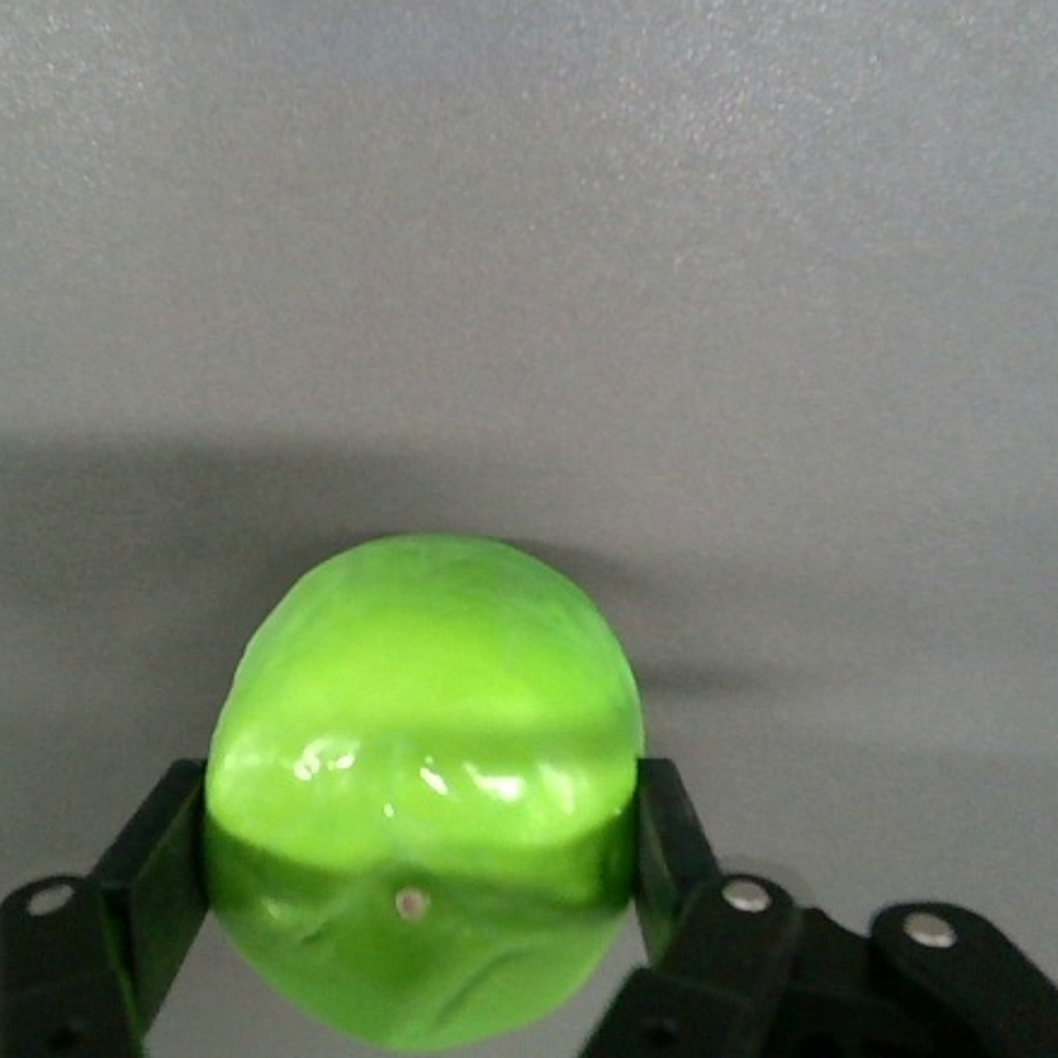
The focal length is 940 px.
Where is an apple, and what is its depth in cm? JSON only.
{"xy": [419, 839], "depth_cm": 12.6}
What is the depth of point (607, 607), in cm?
19.2
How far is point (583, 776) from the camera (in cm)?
13.3
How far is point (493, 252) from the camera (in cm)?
17.8
